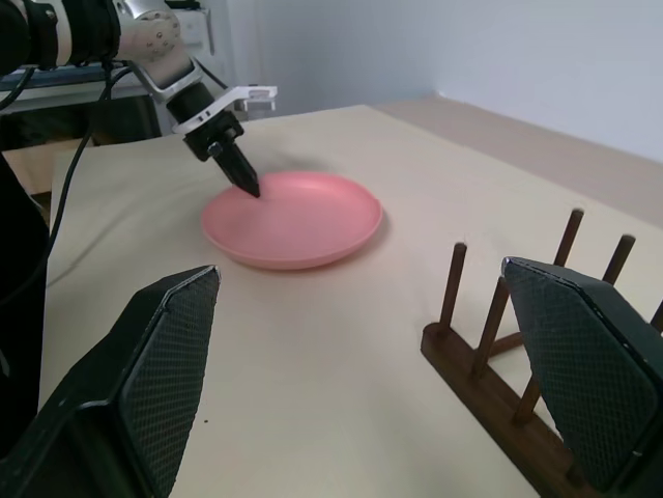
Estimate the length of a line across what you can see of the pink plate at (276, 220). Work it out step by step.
True size ≈ 17.9 cm
Endpoints: (202, 220), (380, 220)
Apparent size = 380 - 202 = 178 px
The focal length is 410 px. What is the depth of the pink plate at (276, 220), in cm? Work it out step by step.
Distance from the camera = focal length · true size / apparent size = 410 · 17.9 / 178 = 41.2 cm
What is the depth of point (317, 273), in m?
0.366
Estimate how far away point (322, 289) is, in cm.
34.5
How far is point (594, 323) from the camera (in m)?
0.069
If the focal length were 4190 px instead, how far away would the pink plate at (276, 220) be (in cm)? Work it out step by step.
Distance from the camera = focal length · true size / apparent size = 4190 · 17.9 / 178 = 421.4 cm
